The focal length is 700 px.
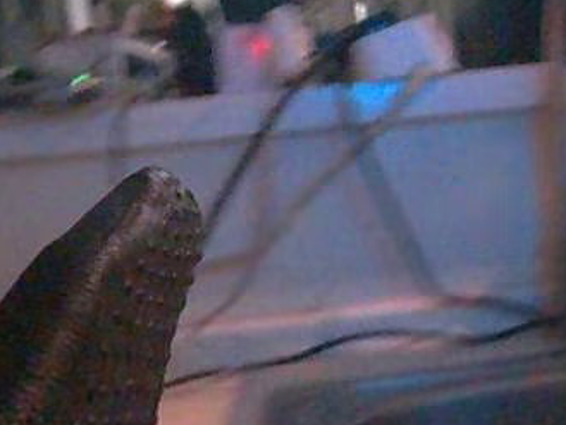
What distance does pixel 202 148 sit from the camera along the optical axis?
1.921ft

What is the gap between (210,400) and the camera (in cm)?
56.8

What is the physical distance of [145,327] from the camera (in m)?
0.085

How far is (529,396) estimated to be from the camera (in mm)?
522

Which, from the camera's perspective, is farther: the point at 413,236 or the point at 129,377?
the point at 413,236

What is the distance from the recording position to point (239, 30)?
2.048 feet

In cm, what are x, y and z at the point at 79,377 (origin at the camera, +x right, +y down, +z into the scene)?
(-1.9, 1.6, 7.0)

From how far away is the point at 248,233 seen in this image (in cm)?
60.1

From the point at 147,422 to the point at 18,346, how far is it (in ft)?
0.070

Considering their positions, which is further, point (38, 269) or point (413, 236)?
point (413, 236)

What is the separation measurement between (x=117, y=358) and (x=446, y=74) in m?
0.520

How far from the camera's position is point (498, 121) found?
582mm

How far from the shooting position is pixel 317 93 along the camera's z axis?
566 mm

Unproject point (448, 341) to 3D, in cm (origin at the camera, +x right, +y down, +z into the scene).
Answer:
(14.4, 11.2, 60.0)

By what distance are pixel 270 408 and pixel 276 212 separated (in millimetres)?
158

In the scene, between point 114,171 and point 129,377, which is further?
point 114,171

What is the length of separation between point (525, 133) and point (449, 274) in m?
0.141

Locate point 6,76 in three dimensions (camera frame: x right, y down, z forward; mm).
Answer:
(-266, -133, 697)

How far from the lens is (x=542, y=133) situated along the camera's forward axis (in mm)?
578

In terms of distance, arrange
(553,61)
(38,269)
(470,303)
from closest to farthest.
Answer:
(38,269), (553,61), (470,303)

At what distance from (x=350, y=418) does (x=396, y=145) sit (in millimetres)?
225

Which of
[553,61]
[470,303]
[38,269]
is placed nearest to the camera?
[38,269]

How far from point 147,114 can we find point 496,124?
0.967ft
